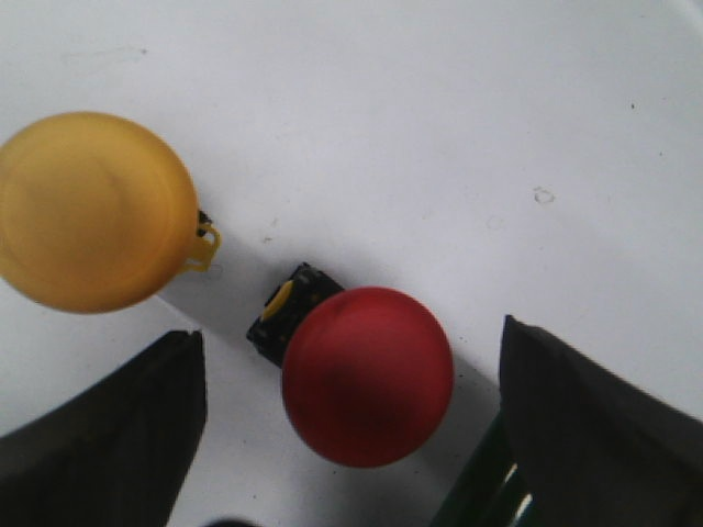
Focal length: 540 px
**Question:** Reading the photo as a north-up map, which of the red button at pixel [369, 370] or the yellow button at pixel [99, 202] would you reach first when walking in from its northern edge?
**Answer:** the yellow button

**Question:** If things can only be pushed leftward in the camera's view, which of the yellow button at pixel [99, 202] or the red button at pixel [369, 370] should be pushed to widen the gap between them?
**Answer:** the yellow button

**Question:** Sharing only one half of the picture, right or left, which half would mostly leave out the yellow button at pixel [99, 202]?
**Answer:** right

